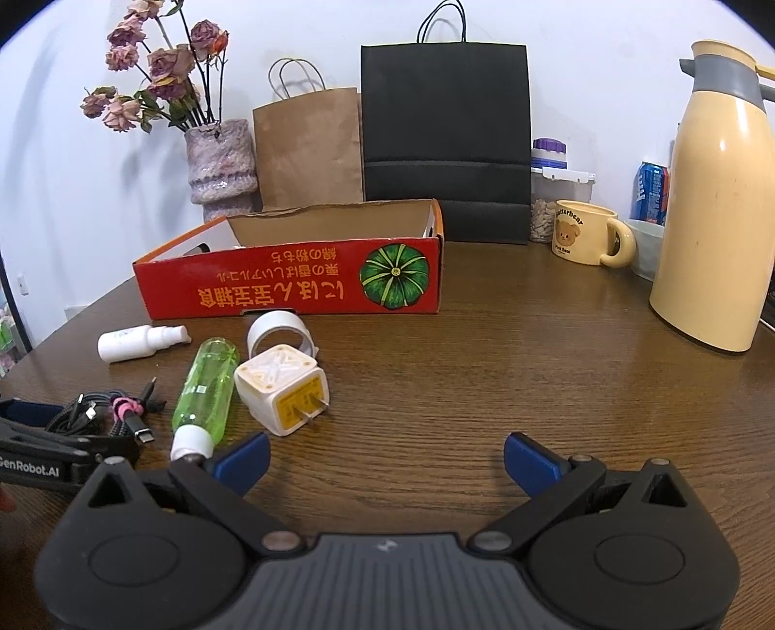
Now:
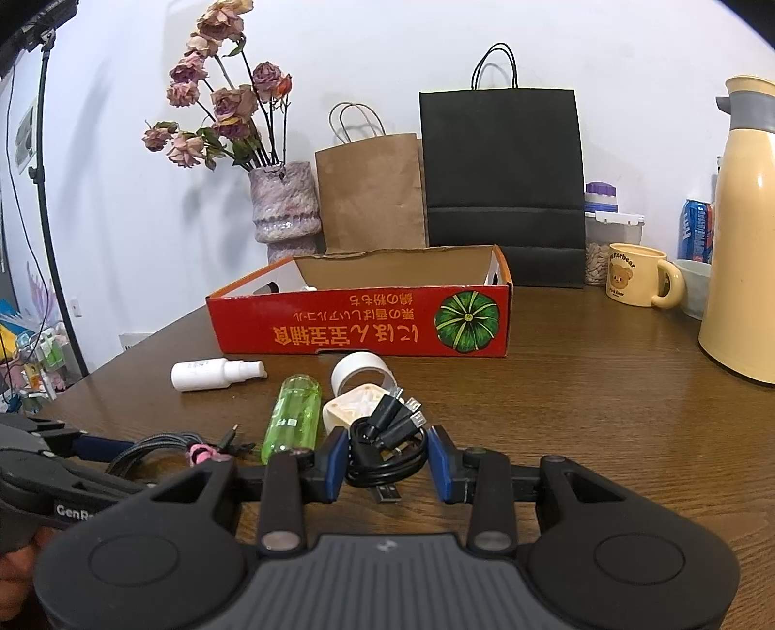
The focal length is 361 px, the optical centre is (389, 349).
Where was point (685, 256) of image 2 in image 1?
[637, 217]
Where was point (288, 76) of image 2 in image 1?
[225, 33]
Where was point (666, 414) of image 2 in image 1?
[612, 377]
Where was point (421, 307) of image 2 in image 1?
[345, 262]
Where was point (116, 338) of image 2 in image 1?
[61, 313]
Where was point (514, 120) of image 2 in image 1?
[459, 74]
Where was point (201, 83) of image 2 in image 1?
[140, 45]
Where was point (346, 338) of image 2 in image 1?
[269, 297]
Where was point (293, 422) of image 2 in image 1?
[203, 389]
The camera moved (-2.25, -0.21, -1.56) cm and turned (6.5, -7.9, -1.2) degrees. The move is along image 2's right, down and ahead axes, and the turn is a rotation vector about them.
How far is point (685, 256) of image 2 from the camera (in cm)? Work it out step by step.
Same point in image 1: (637, 217)
Lens distortion: too large to triangulate
Estimated depth ≈ 50.4 cm
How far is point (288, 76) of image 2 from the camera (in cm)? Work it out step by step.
Same point in image 1: (225, 33)
Lens distortion: too large to triangulate
Estimated depth ≈ 41.3 cm
